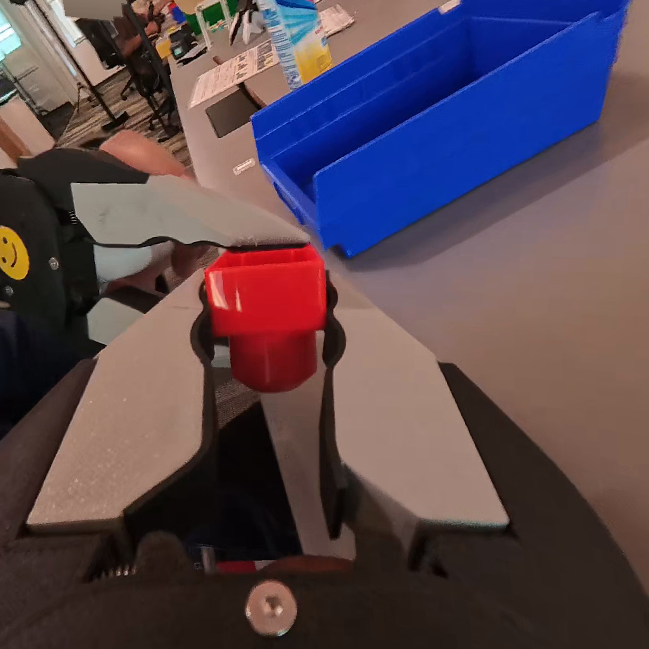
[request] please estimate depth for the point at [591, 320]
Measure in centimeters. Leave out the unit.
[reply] 29.7
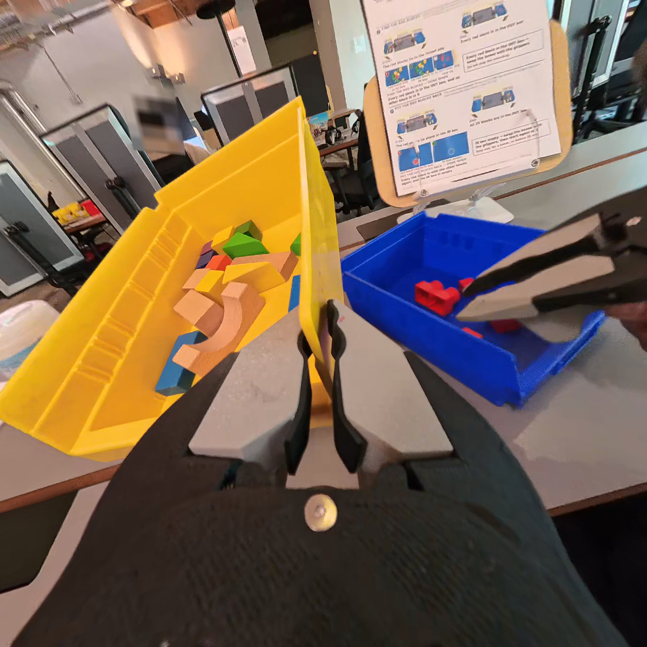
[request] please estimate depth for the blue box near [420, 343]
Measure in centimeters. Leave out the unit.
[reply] 35.6
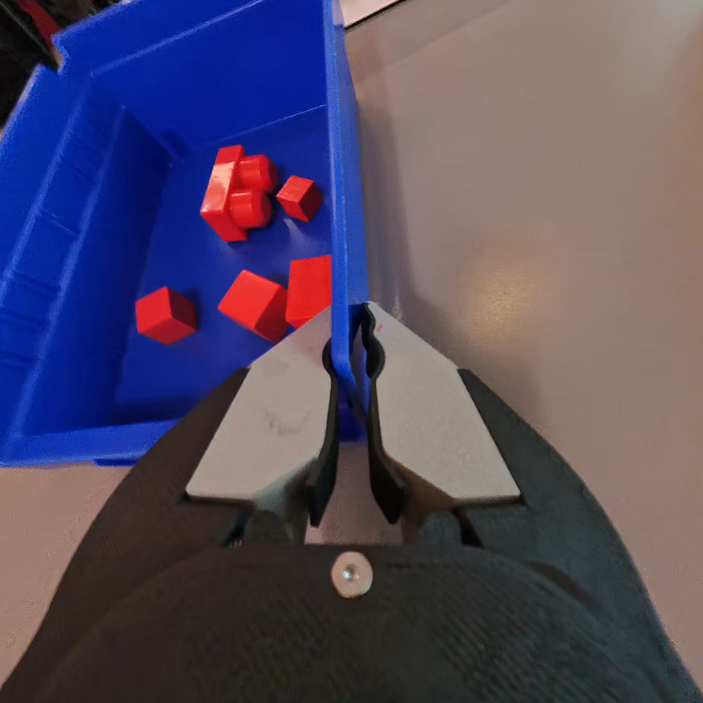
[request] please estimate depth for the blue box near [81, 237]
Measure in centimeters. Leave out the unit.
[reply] 22.9
